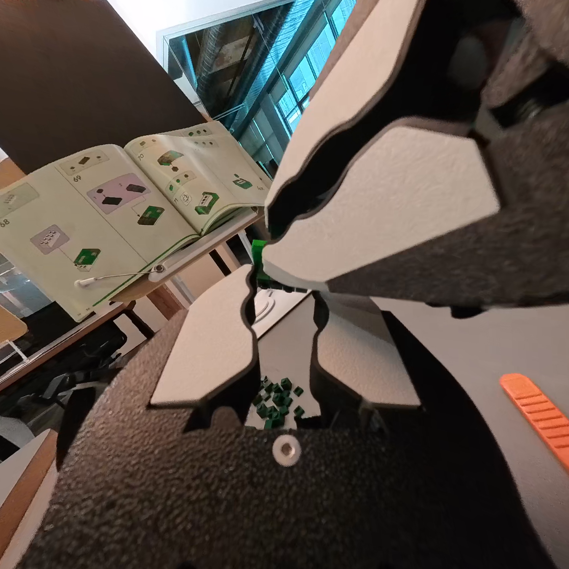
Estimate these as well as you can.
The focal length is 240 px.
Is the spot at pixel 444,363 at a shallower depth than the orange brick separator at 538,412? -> no
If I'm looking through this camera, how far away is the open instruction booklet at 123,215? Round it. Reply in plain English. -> Looks like 0.32 m.
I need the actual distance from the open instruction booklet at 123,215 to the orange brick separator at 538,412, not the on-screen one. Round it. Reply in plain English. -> Just about 0.43 m.
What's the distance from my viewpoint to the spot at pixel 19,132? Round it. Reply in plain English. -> It's roughly 0.31 m from the lens.
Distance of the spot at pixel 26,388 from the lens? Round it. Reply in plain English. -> It's roughly 1.26 m from the lens.
